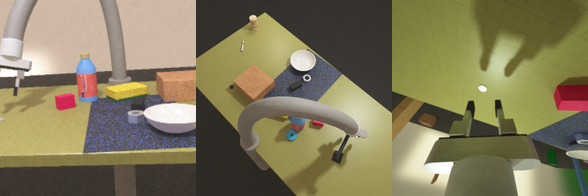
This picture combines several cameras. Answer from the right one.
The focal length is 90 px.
depth of pixel (526, 3): 10.9 centimetres
range to pixel (483, 34): 14.5 centimetres
camera range to the bowl near (578, 153): 39.8 centimetres
camera depth of pixel (458, 101): 32.2 centimetres
the nut near (582, 138) z distance from camera: 29.7 centimetres
depth of the block near (572, 97): 16.1 centimetres
